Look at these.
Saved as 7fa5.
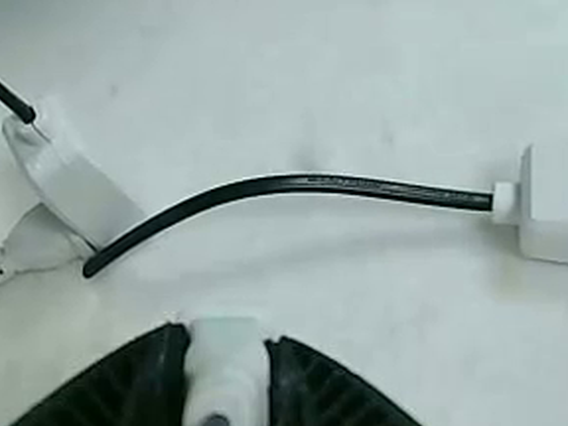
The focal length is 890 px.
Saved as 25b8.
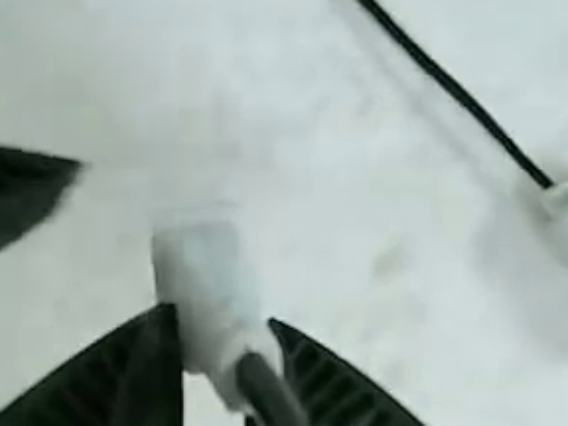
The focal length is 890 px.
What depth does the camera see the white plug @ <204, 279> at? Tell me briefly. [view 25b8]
About 13.4 centimeters.

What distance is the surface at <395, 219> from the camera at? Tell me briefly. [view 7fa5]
Close to 25.7 centimeters.

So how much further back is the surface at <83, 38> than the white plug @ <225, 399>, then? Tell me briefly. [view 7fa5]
Approximately 19.8 centimeters.

